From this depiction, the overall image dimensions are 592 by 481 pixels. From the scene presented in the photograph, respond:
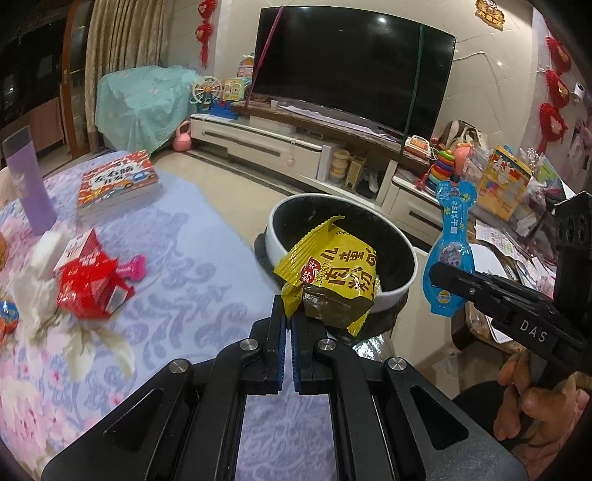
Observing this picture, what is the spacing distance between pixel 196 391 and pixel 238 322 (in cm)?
14.4

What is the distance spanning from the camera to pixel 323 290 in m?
0.094

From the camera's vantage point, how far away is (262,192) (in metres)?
1.329

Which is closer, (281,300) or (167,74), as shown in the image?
(281,300)

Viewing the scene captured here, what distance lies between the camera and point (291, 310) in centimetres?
9.9

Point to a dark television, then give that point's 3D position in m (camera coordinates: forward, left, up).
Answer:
(352, 66), at (0.938, -0.371, 0.975)

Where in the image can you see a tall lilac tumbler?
(32, 189)

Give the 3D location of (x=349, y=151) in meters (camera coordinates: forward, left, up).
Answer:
(1.222, -0.378, 0.538)

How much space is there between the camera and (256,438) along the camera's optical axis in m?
0.128

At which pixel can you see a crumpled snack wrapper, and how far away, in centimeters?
(331, 283), 9.6 centimeters

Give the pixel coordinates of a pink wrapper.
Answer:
(133, 268)

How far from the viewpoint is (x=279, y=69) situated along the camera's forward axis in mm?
1138

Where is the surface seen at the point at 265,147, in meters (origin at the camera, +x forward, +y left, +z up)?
(1.325, 0.119, 0.593)

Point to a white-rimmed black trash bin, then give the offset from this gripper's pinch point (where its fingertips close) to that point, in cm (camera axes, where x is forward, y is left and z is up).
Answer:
(398,290), offset (7.8, -11.6, -1.3)

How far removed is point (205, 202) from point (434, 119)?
1188 millimetres

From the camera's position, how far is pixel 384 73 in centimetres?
86.0

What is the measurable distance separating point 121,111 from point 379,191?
77.23 inches

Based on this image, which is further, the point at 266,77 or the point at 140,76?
the point at 140,76

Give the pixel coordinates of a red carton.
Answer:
(88, 285)

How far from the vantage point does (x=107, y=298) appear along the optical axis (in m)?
0.169

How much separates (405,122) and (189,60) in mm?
2023

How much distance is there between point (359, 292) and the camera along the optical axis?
0.096 meters

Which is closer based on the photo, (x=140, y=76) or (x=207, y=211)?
(x=207, y=211)
